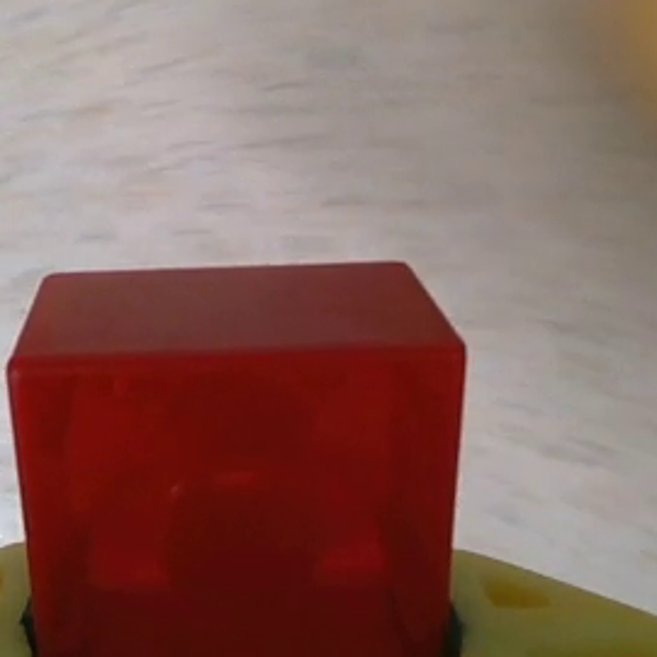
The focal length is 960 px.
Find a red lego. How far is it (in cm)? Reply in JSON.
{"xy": [239, 434], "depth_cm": 6.7}
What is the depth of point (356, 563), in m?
0.070
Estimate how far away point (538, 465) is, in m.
0.203
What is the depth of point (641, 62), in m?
0.194
